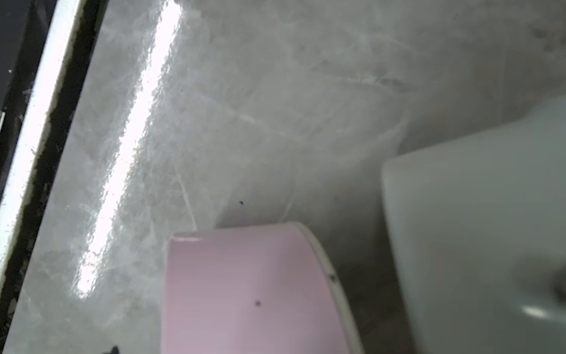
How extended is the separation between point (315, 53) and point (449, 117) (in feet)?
0.170

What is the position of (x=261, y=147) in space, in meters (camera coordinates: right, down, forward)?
(-0.009, -0.010, 0.131)

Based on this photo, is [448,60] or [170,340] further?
[448,60]

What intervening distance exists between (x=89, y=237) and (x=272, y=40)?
10.1 cm

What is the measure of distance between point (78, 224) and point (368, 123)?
0.118 meters

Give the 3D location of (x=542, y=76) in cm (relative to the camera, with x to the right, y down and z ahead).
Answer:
(8.6, -3.2, 13.8)

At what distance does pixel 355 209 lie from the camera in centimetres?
13.6

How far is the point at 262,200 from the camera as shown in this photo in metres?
0.132

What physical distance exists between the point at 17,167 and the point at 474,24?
0.179 metres

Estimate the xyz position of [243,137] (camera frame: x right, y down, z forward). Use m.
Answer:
(-0.016, -0.014, 0.130)

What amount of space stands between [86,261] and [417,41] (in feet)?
0.484

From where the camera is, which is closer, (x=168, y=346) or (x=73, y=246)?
(x=168, y=346)

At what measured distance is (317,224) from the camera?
0.135m

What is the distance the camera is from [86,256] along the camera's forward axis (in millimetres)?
127

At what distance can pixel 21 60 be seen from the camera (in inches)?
4.64

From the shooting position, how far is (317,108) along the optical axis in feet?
0.432

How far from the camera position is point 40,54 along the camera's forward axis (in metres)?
0.119

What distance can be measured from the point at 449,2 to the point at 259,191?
0.090m

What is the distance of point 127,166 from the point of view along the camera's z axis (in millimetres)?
126

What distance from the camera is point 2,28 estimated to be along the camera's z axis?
11.6cm

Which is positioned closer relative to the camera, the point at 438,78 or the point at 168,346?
the point at 168,346
